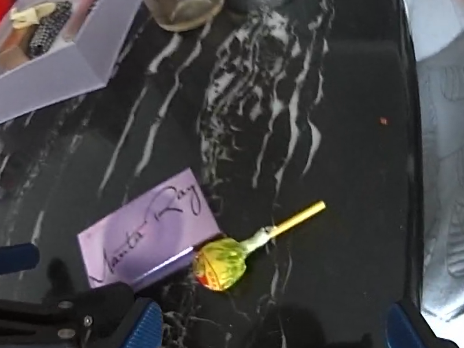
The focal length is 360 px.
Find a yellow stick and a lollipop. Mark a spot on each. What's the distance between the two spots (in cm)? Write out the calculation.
Yellow stick: pixel (316, 208), depth ≈ 19.5 cm
Lollipop: pixel (219, 263), depth ≈ 17.5 cm
Offset across the image ≈ 5.7 cm
Depth offset = 19.5 − 17.5 = 2.0 cm
Total distance = √(offset across the image² + depth offset²) = √(5.7² + 2.0²) = 6.0 cm
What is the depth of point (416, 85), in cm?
24.2
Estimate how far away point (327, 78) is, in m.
0.25
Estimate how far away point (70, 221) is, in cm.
23.6
